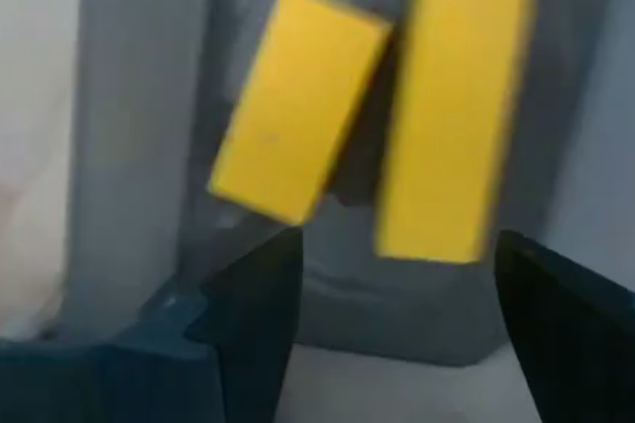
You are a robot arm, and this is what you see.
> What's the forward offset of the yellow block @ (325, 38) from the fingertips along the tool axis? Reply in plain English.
Looks like 3.8 centimetres.
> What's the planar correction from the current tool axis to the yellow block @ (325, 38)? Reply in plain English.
It's 1.8 centimetres left and 4.4 centimetres up in the gripper's frame.
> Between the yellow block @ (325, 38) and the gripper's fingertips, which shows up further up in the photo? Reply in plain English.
The yellow block @ (325, 38) is further up in the photo.
